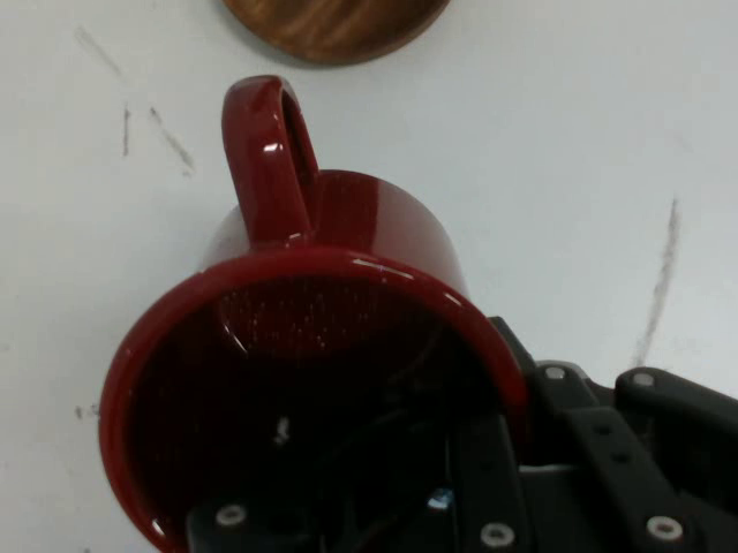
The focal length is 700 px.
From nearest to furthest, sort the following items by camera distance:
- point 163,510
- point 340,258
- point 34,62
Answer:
point 340,258
point 163,510
point 34,62

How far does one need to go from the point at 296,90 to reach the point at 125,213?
0.111 metres

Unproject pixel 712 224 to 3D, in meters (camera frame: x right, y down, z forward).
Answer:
(0.171, -0.026, 0.351)

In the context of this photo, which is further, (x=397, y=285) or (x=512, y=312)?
(x=512, y=312)

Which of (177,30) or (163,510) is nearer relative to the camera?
(163,510)

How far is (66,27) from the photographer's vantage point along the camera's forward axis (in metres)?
0.387

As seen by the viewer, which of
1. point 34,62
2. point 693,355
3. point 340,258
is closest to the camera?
point 340,258

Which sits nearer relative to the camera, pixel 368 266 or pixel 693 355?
pixel 368 266

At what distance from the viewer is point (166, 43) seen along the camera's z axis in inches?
14.91

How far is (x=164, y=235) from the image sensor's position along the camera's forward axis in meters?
0.365

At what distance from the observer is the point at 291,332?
21.0 cm

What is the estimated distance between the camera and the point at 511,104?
360 mm

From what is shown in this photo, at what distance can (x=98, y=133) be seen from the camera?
37.3 cm

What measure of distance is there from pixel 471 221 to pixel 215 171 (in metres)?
0.136

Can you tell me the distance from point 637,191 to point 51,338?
1.021ft

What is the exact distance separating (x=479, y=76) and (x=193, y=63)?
152mm

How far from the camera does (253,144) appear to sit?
13.3 cm

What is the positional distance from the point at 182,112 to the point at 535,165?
187 millimetres

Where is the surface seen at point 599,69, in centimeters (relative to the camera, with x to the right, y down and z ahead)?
(11.6, -10.5, 35.7)

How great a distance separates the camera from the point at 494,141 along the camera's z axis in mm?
360

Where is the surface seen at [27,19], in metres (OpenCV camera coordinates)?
(-0.190, -0.143, 0.390)

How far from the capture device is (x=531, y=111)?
0.359m

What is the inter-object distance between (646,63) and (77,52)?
0.299 m
